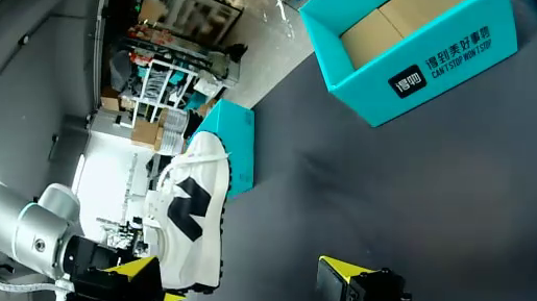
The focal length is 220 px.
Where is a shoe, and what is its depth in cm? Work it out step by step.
Pixel: (185, 207)
Edges: (145, 207), (221, 214)
Size in the image = √((221 - 145)² + (214 - 207)²) = 76 px
True size ≈ 11.8 cm
Distance from the camera = focal length · true size / size in the image = 220 · 11.8 / 76 = 34.2 cm
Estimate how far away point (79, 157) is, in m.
4.091
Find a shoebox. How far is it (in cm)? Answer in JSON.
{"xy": [228, 121], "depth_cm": 70.8}
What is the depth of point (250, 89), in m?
2.807
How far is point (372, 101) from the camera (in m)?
0.280
